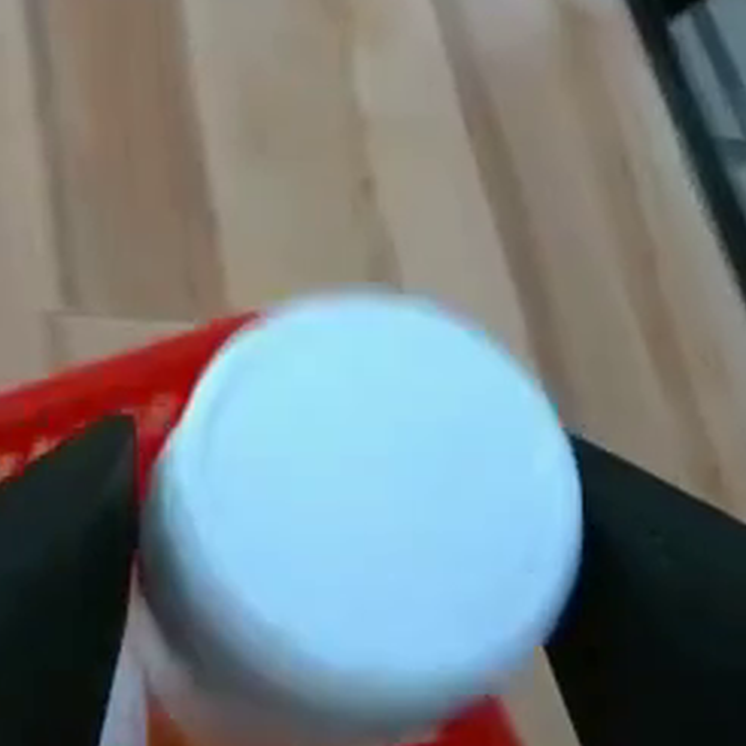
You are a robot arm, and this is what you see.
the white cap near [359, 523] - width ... 3.5cm
